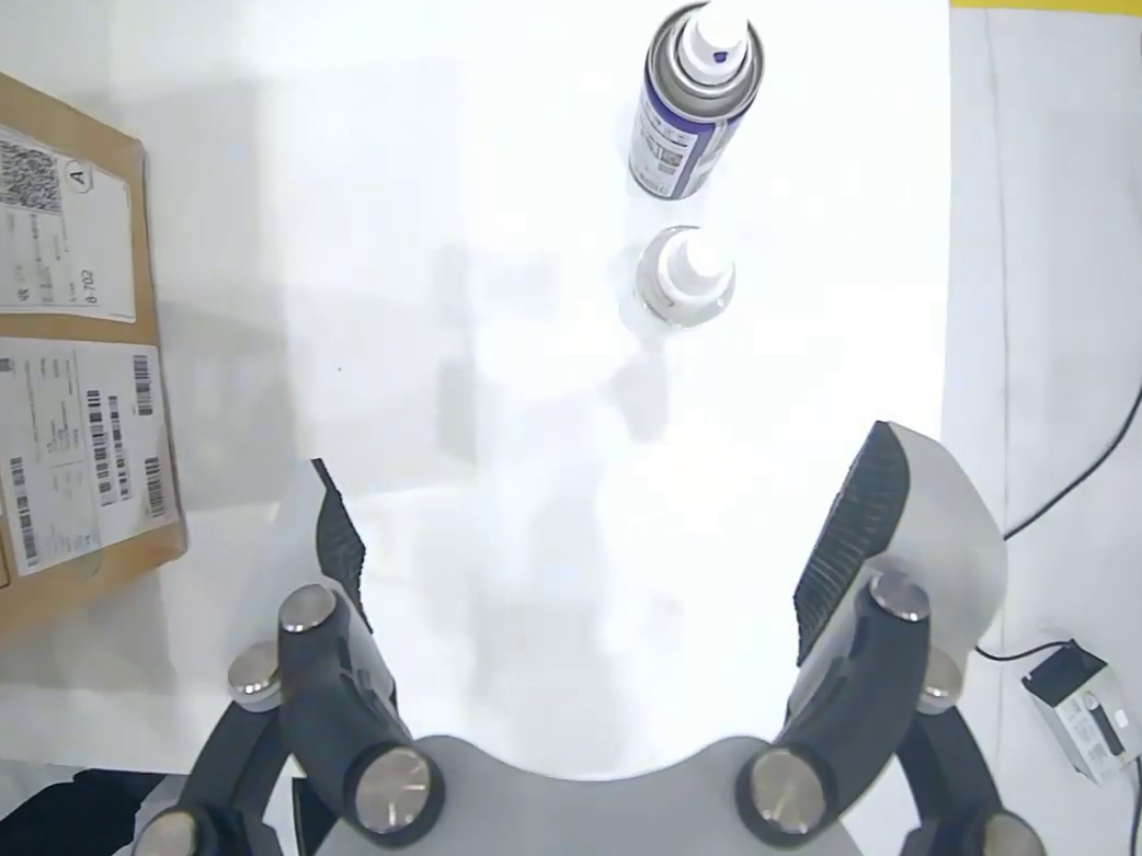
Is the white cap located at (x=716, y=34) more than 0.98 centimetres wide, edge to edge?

Yes.

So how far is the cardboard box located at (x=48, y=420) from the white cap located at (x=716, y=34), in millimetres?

About 312 millimetres, straight-line.

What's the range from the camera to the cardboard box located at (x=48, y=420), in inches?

8.6 inches, roughly.

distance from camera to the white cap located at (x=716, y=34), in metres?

0.171 metres, roughly.

